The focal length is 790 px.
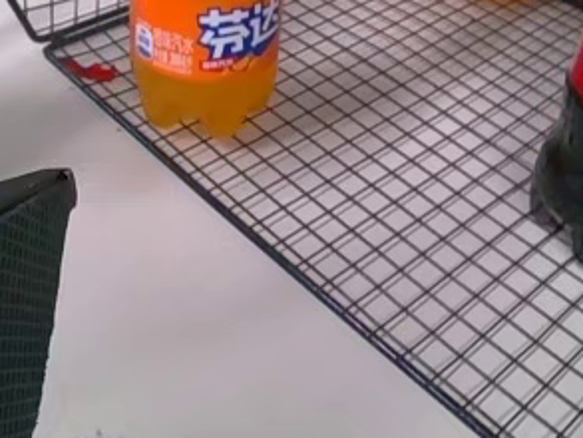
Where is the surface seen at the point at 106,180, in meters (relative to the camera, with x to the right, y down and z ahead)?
(-0.073, -0.016, 0.310)

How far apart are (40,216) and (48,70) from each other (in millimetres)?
291

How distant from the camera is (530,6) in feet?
1.41

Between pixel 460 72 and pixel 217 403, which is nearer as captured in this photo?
pixel 217 403

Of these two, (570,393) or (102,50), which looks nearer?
(570,393)

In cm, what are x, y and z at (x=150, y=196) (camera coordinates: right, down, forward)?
(-5.5, -0.9, 30.5)

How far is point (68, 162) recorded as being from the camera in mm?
316

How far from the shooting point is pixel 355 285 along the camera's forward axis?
28.4 centimetres

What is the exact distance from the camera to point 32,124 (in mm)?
330

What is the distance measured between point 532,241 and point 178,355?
14.4 centimetres

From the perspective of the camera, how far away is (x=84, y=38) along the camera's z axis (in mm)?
377

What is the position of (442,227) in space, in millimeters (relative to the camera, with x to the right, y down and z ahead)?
(59, 3, 309)

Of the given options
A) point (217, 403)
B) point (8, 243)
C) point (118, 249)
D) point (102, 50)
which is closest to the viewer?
point (8, 243)

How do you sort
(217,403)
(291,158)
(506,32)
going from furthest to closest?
(506,32), (291,158), (217,403)

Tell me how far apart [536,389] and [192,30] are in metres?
0.18

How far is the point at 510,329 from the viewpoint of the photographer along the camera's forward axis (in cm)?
27.7

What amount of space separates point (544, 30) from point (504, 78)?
56mm

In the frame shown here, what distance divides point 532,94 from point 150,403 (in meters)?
0.24

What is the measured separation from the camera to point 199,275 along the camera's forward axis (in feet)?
0.92

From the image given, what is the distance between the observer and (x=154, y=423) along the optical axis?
0.24m

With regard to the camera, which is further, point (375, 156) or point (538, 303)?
point (375, 156)

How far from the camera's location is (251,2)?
0.961 feet

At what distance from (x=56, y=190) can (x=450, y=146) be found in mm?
270
